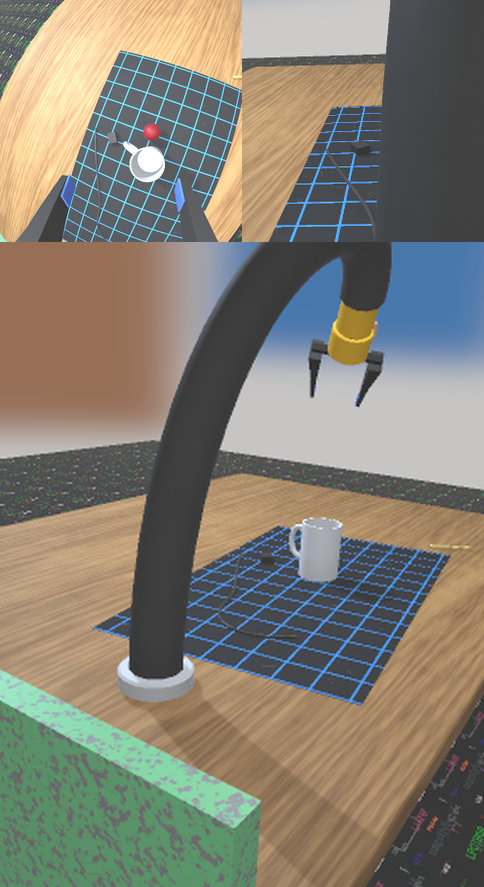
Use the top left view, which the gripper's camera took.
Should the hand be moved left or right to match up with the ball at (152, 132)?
Right
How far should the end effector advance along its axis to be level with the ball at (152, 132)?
9.3 in
